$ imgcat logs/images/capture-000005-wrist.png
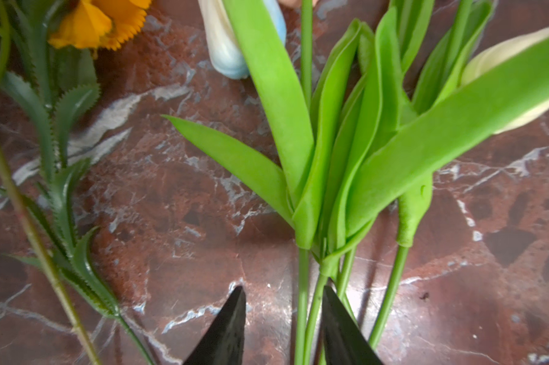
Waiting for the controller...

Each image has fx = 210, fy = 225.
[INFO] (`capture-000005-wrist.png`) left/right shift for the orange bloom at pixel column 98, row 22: left 2.9 inches
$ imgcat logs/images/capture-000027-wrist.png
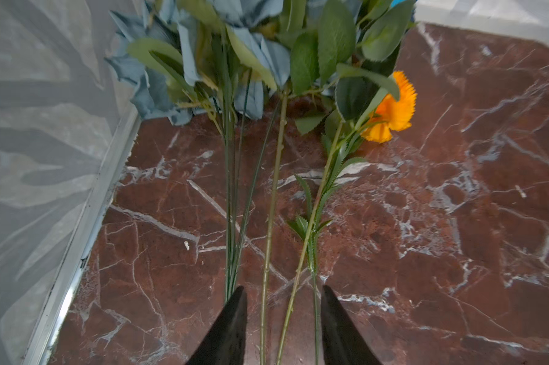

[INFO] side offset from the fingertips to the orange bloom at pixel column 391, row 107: right 3.7 inches
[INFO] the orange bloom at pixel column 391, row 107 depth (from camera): 6.8 inches
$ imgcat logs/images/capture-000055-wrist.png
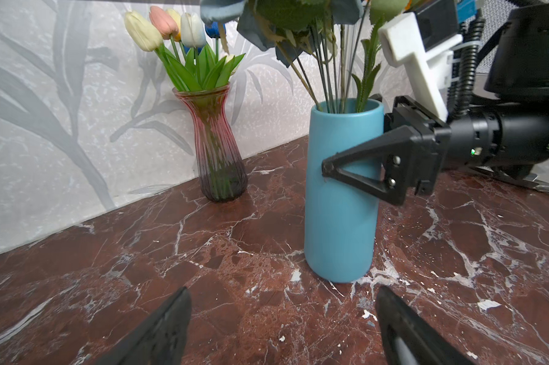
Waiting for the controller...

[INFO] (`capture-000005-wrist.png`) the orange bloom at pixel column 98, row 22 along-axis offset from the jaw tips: 1.7 inches
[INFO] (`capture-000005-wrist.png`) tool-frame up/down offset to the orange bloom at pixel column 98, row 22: up 4.1 inches
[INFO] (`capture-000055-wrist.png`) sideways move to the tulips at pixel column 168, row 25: left 6.9 inches
